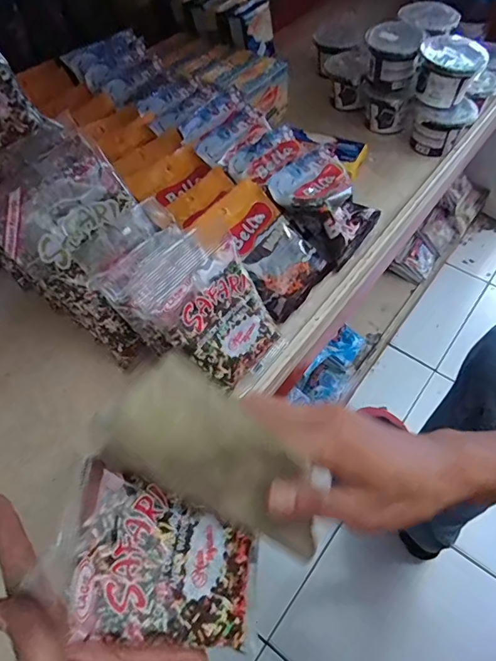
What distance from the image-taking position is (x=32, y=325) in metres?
0.426

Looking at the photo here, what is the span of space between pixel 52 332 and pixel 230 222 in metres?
0.195

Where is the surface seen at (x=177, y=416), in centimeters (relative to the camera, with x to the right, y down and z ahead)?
(-3.4, 4.2, 22.2)

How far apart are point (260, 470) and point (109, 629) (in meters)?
0.117

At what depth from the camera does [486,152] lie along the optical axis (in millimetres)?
1132

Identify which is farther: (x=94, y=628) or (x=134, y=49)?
(x=134, y=49)

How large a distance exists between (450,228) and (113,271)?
92.7cm

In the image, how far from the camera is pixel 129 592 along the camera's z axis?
241mm

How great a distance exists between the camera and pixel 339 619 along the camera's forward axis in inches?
31.95

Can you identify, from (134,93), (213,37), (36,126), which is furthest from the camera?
(213,37)

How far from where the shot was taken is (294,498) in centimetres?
23.5

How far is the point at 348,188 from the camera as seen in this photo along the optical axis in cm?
46.6

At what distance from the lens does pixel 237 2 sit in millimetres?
571

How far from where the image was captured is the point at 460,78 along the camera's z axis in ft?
1.578

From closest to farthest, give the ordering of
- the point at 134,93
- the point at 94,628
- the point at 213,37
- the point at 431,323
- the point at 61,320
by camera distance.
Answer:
the point at 94,628 → the point at 61,320 → the point at 134,93 → the point at 213,37 → the point at 431,323

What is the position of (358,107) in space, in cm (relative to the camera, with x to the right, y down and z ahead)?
(14.6, -29.6, 60.3)

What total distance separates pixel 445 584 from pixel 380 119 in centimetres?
75.2

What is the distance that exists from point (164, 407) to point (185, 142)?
343 millimetres

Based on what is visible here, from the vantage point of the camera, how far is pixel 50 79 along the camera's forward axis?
1.667 feet

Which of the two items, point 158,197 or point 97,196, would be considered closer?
point 97,196

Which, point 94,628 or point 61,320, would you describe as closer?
point 94,628

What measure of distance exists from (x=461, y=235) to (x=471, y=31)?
542 millimetres

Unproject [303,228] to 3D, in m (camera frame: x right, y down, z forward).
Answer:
(0.058, -0.106, 0.473)
